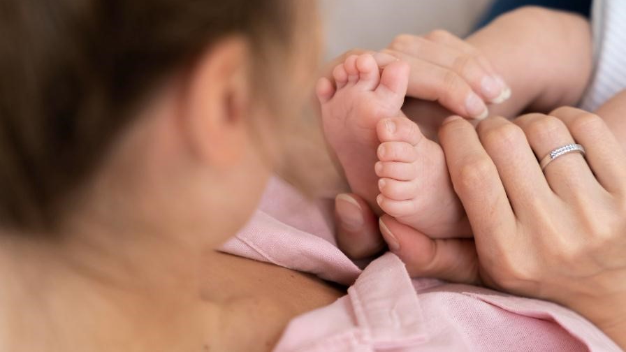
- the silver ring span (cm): 1.9
